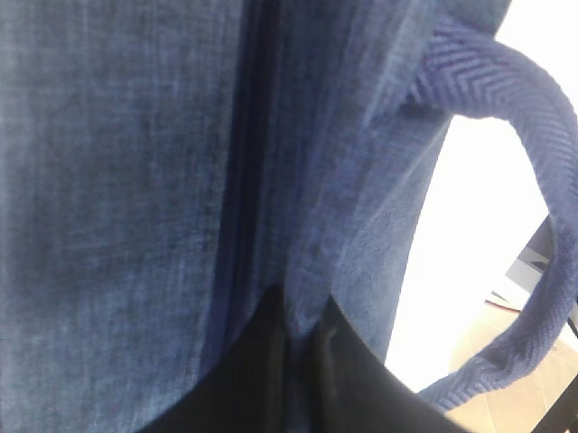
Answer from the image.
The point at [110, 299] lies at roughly 101 mm from the camera.
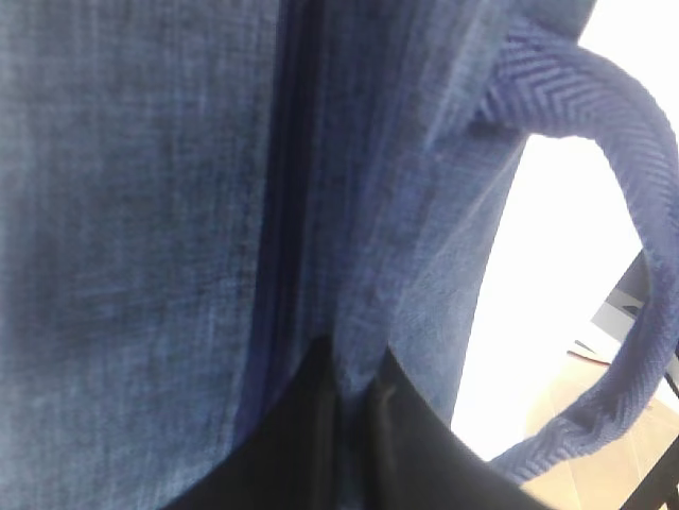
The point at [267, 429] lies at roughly 81 mm from the camera.
